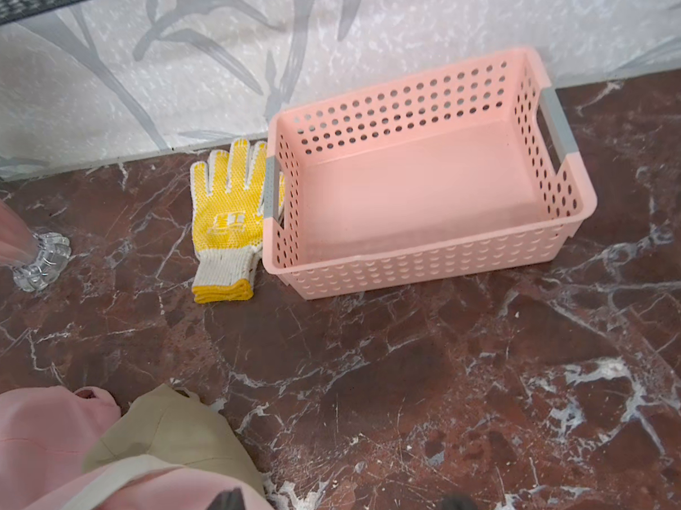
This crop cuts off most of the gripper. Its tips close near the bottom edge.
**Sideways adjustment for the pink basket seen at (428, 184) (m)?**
Right: 0.103 metres.

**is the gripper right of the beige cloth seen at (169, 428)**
Yes.

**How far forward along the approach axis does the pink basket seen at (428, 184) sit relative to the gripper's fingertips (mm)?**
Approx. 399 millimetres.

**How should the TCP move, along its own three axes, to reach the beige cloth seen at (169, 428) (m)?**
Left: 0.150 metres, down: 0.159 metres, forward: 0.183 metres.

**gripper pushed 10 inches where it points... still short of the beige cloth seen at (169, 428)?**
No.

